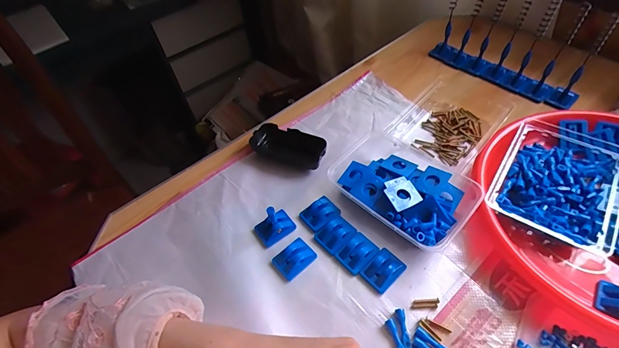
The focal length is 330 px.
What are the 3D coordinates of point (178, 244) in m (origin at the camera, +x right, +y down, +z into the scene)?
(-0.164, 0.089, 0.415)

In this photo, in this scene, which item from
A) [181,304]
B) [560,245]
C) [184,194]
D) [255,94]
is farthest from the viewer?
[255,94]

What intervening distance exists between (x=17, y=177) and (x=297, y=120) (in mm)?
851

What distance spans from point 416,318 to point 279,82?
108.4cm

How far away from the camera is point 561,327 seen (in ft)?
1.054

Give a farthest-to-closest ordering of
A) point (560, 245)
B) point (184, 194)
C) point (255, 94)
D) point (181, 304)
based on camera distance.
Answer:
point (255, 94), point (184, 194), point (560, 245), point (181, 304)

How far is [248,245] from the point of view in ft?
1.337

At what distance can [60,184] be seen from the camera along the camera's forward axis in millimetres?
932

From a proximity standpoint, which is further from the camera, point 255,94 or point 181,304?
point 255,94

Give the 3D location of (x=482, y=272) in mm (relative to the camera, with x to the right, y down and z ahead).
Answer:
(193, 109, 369)

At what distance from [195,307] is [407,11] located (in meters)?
0.877

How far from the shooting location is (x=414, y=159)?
1.555 feet

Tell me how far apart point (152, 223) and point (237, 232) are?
12.0 cm

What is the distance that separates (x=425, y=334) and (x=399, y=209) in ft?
0.436

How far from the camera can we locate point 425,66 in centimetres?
61.9

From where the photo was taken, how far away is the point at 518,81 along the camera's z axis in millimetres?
550

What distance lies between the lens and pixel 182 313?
1.010 ft

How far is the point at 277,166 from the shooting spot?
490mm

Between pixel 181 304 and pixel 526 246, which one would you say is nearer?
pixel 181 304

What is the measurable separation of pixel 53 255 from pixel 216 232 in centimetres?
98.0

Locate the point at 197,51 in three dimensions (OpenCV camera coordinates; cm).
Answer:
(-39.3, -42.9, 116.4)

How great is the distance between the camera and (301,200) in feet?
1.451

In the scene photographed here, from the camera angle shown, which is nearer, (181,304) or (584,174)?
(181,304)
